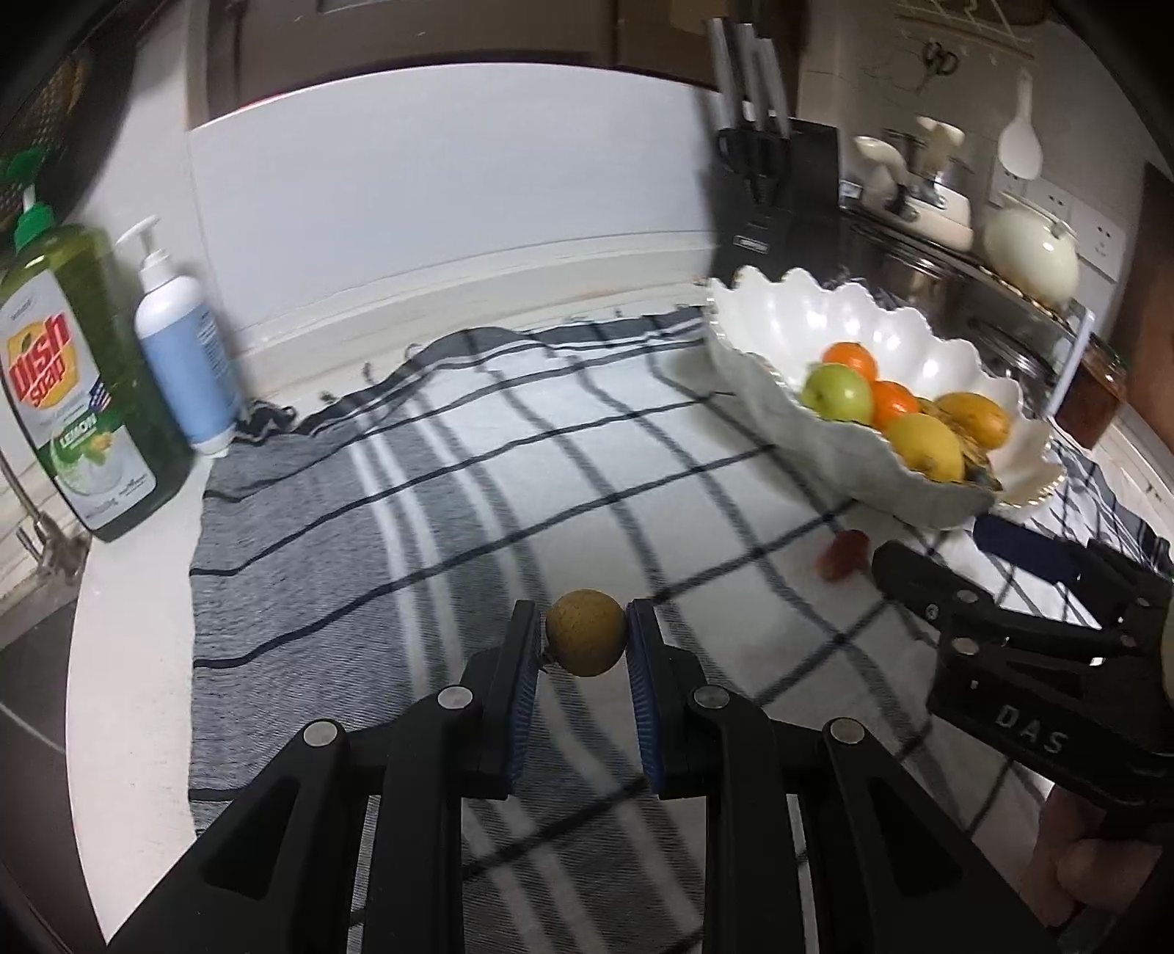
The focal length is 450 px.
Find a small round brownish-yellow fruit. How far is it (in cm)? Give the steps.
Pixel: (585, 624)
Edges: (586, 589), (586, 676)
Apparent size = 676 - 589 = 87 px
Physical size ~ 2.3 cm
Distance = focal length * physical size / apparent size = 450 * 2.3 / 87 = 11.9 cm
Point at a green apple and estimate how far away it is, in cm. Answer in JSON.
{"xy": [837, 392], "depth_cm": 23.3}
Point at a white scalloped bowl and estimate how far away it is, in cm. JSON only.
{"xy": [768, 332], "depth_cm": 32.4}
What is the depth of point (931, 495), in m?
0.163
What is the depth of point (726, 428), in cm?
27.7
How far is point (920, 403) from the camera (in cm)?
26.5
